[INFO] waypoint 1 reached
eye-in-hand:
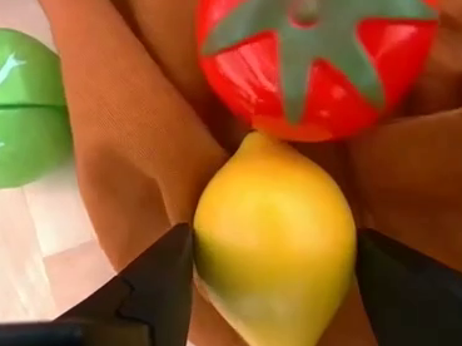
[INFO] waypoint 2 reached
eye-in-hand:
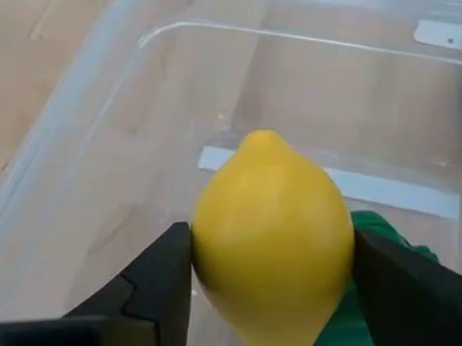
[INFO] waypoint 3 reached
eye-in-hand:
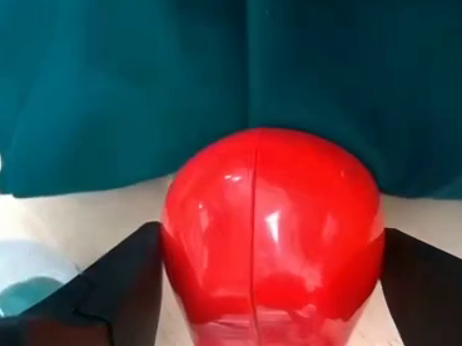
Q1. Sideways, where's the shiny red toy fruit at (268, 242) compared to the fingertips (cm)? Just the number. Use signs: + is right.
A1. -0.4

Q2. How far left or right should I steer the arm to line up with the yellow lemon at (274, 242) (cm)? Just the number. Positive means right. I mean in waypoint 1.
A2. -0.2

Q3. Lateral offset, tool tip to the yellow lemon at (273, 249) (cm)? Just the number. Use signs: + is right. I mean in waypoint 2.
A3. -0.2

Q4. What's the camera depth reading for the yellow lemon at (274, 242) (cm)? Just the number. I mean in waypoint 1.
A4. 8.8

